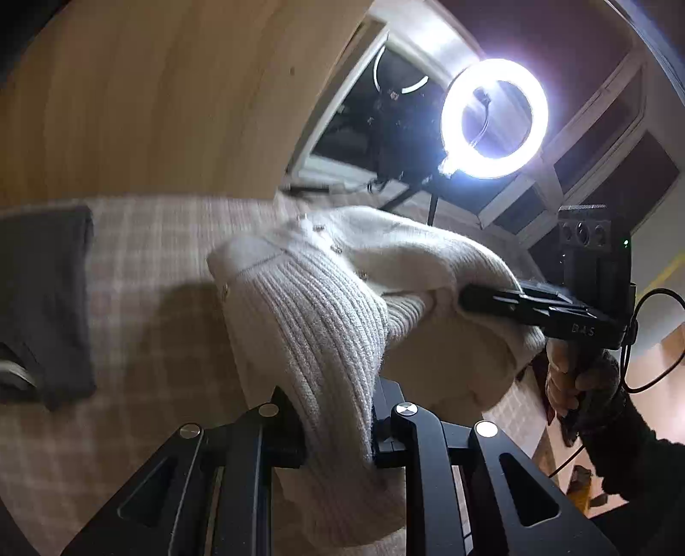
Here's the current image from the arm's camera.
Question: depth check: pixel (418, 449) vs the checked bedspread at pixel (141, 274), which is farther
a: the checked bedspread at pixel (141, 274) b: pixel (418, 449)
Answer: a

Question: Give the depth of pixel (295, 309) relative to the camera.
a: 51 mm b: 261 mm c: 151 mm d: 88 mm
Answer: d

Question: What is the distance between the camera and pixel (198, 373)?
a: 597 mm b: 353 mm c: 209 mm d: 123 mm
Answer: c

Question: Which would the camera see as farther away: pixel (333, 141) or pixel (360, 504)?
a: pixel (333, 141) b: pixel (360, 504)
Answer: a

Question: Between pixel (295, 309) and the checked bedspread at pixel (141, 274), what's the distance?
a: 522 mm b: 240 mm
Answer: b

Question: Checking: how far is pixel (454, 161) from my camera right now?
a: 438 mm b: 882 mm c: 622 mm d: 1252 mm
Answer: a

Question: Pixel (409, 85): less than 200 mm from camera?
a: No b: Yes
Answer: a

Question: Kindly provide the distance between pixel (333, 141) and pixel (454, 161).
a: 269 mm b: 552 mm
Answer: a

